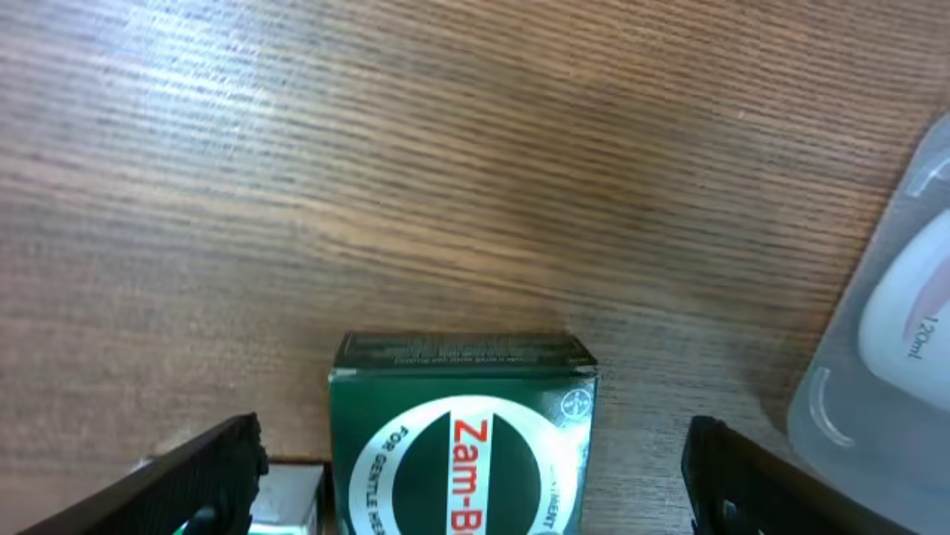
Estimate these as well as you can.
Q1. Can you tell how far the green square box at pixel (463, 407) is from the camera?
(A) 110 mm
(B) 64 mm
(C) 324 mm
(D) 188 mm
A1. (A)

